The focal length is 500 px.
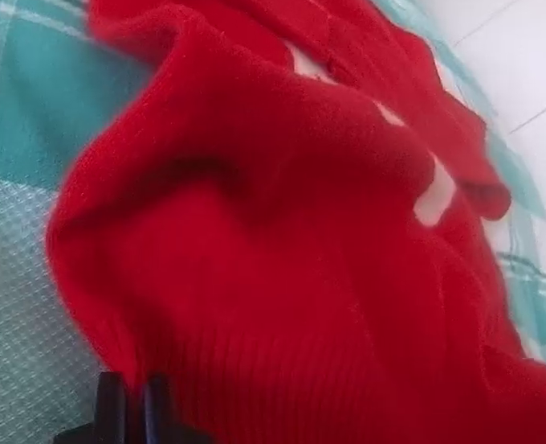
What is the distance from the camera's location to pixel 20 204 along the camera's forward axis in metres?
0.11

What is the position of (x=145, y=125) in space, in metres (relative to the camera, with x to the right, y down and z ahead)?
(-0.029, -0.023, 0.111)

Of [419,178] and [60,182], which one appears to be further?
[419,178]

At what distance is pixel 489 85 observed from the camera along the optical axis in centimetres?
141.9

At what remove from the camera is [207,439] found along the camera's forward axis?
0.09 meters

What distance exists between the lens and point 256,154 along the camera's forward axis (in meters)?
0.14

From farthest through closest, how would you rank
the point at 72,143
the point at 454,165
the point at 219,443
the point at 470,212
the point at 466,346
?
the point at 454,165
the point at 470,212
the point at 466,346
the point at 72,143
the point at 219,443

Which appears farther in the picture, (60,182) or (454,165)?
(454,165)

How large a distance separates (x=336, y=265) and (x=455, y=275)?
0.261 ft

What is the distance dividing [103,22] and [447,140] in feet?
0.94

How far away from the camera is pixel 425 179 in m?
0.24

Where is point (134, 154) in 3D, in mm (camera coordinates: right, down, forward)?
(-32, -16, 113)

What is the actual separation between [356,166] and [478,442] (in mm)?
125

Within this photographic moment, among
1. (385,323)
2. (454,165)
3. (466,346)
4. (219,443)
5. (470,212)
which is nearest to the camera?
(219,443)

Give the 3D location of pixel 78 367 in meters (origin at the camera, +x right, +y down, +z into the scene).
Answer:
(-0.043, 0.033, 0.103)

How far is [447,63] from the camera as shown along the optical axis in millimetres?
605

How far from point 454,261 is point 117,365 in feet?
0.55

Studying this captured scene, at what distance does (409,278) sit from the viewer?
18.6 cm

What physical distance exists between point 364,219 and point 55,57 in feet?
0.40

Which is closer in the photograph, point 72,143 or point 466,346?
point 72,143

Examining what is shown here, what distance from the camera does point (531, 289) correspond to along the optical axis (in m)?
0.48

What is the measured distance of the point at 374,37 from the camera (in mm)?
366

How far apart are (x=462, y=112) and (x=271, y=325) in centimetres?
39.3
